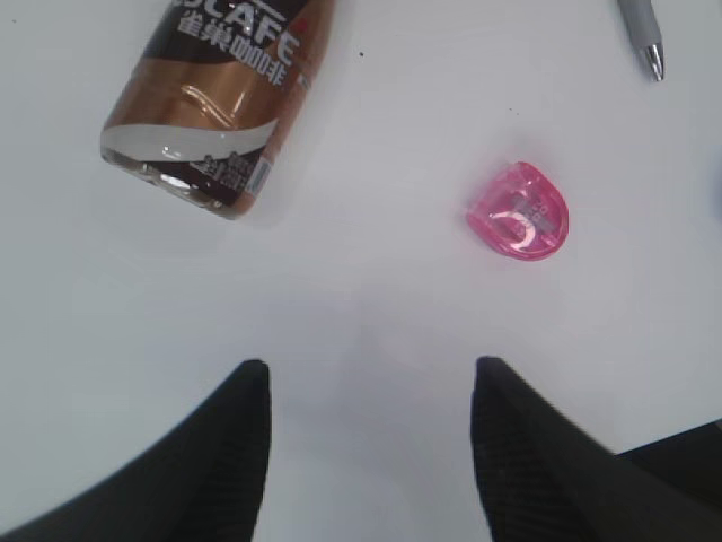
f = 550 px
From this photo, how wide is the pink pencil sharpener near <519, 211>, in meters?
Roughly 0.038 meters.
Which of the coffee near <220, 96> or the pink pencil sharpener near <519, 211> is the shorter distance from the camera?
I'd say the coffee.
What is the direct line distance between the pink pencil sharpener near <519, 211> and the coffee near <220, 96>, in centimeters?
About 13.4 centimeters, straight-line.
